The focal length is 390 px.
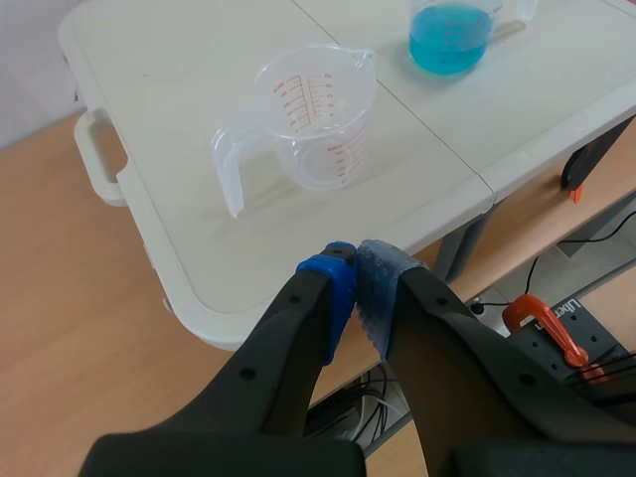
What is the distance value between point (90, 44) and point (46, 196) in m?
0.308

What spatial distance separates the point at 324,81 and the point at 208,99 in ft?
0.505

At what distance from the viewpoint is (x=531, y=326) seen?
46.1cm

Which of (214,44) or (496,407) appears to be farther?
(214,44)

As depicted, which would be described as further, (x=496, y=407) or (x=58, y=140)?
(x=58, y=140)

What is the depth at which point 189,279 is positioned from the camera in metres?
0.316

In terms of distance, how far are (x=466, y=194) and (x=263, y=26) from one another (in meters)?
0.315

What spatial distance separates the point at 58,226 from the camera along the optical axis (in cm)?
62.8

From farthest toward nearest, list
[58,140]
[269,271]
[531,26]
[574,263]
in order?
[574,263] > [58,140] > [531,26] > [269,271]

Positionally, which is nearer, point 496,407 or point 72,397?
point 496,407

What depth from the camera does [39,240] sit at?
0.619 metres

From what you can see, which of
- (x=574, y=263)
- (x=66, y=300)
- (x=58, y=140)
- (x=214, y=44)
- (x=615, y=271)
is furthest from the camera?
(x=574, y=263)

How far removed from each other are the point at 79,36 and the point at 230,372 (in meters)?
0.581

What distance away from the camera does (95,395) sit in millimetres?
502

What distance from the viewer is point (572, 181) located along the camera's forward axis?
0.528m

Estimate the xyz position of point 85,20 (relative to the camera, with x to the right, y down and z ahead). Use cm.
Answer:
(-30.5, -29.3, 50.1)

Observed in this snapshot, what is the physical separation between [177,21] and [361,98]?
32.3 cm

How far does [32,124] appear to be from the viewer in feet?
2.400

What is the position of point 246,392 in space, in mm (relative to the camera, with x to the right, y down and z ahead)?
(-13, 25, 66)

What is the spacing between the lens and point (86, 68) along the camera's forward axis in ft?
1.486

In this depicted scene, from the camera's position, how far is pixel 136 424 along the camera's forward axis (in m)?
0.483

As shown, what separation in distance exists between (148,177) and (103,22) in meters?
0.279

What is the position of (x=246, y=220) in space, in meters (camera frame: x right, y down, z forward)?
(-0.064, -0.023, 0.339)
